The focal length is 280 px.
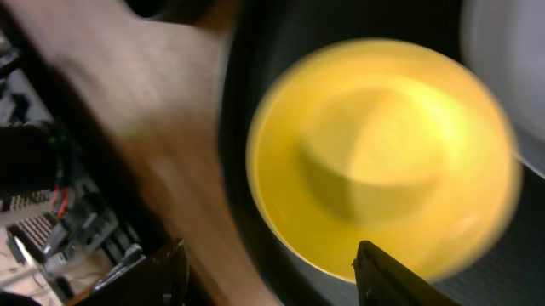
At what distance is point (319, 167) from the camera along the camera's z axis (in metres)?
0.187

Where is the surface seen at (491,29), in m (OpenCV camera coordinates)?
(0.116, -0.064, 0.143)

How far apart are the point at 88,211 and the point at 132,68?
0.133 metres

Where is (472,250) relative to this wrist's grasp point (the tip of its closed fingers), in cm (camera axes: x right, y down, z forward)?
(9.0, 0.9, 2.6)

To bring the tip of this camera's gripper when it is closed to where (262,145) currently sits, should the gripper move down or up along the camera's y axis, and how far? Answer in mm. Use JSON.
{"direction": "up", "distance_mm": 38}

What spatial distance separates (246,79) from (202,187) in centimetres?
10.1

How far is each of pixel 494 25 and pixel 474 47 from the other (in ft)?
0.040

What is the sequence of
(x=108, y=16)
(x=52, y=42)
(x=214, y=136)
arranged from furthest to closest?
(x=52, y=42), (x=108, y=16), (x=214, y=136)

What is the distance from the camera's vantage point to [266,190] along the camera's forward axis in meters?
0.161

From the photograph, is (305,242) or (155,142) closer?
(305,242)

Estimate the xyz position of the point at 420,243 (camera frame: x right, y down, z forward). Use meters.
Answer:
(0.081, 0.050, 0.149)

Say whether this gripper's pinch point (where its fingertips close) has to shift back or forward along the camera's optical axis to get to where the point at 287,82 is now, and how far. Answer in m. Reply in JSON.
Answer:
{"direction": "forward", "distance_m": 0.047}

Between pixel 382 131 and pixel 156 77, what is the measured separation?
18.7cm

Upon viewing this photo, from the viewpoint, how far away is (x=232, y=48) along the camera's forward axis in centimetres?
18.2

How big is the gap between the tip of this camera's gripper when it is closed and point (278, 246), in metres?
0.123

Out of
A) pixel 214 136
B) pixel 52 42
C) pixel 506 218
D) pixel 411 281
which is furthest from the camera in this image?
pixel 52 42

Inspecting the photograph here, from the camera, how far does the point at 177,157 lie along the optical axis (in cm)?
24.2

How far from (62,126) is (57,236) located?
0.102 metres

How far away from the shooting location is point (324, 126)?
0.181 metres

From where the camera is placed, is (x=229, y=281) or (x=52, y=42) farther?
(x=52, y=42)

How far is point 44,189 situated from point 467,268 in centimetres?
34.3

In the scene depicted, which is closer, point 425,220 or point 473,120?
point 473,120

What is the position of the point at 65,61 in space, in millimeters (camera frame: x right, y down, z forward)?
(-207, -92, 278)

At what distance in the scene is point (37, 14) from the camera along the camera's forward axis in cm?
28.4

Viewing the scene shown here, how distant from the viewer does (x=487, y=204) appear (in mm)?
121

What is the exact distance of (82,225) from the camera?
0.251 m

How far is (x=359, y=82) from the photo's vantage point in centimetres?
16.1
